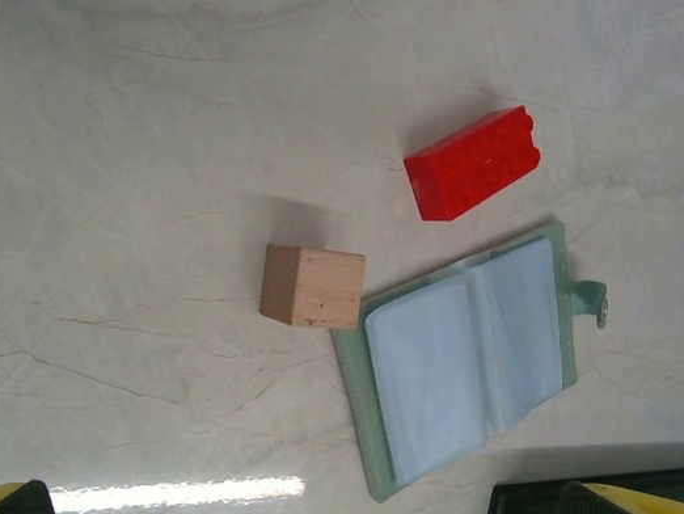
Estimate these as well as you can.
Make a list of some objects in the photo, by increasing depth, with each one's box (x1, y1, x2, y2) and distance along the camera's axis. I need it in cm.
wooden block: [259, 245, 366, 329]; 19.1 cm
red toy brick: [404, 106, 540, 220]; 23.1 cm
green card holder: [332, 222, 608, 502]; 31.1 cm

